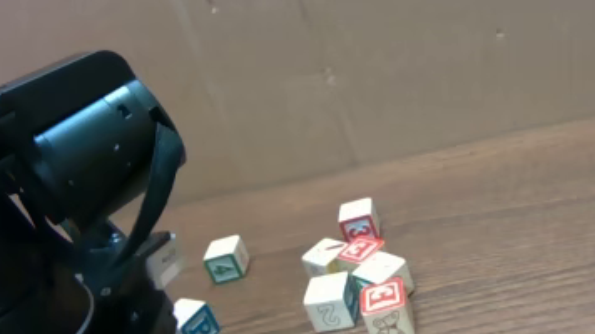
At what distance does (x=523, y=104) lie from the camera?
0.564 meters

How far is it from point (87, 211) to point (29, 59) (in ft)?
1.762

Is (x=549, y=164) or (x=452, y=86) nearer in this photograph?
(x=549, y=164)

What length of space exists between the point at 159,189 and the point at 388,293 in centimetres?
17.6

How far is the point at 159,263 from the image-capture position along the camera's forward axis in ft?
1.038

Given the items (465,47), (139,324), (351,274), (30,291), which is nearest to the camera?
(30,291)

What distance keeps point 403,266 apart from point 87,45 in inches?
19.06

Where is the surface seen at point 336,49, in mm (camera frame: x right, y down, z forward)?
(45, -129, 599)

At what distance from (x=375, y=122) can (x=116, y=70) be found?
403 mm

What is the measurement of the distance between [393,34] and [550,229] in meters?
0.274

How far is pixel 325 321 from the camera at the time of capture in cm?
39.4

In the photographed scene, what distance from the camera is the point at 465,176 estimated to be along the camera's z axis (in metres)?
0.532

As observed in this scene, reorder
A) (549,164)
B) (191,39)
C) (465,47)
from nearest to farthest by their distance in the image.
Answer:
(549,164) → (465,47) → (191,39)

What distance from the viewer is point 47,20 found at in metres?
0.685

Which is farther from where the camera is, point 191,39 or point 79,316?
point 191,39

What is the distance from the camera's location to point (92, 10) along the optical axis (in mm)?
662

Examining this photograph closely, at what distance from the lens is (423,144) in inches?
24.29

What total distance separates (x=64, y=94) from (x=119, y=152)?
0.032m

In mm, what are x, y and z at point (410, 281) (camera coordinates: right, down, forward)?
(85, 86, 396)

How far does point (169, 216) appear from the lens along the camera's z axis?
28.41 inches

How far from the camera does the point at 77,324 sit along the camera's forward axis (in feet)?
0.890

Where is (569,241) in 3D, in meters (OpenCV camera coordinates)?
(0.205, 0.056, 0.383)

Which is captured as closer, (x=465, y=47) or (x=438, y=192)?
(x=438, y=192)
